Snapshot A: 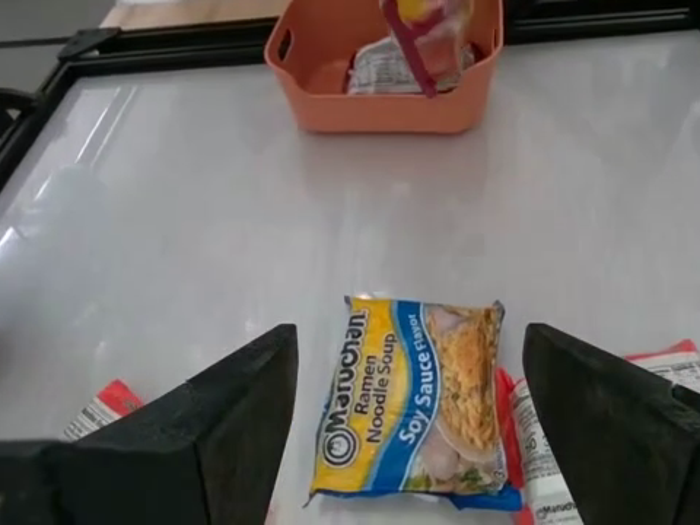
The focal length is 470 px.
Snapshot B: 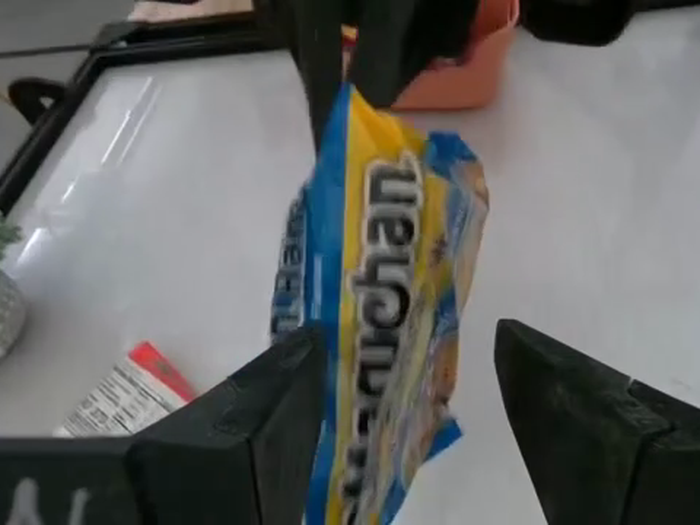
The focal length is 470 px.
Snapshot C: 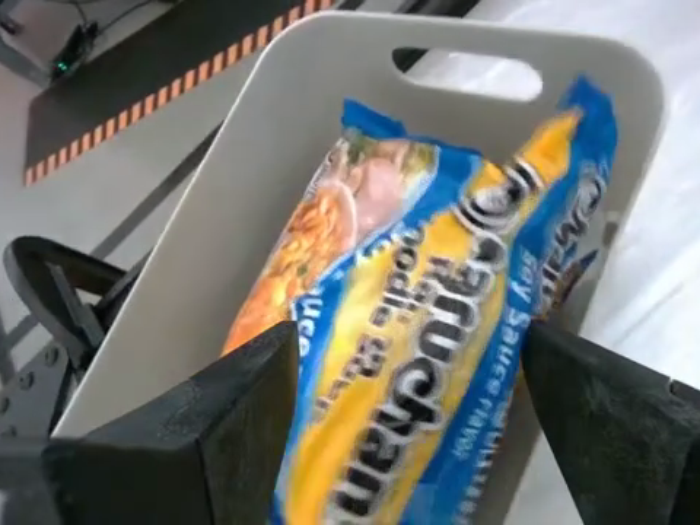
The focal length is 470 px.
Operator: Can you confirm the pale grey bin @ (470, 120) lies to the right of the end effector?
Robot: yes
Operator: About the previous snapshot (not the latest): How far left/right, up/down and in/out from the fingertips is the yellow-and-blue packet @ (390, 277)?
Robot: The move is 0.006 meters left, 0.016 meters up and 0.005 meters forward.
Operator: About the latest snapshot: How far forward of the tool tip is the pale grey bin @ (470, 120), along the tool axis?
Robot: It's 0.086 meters.
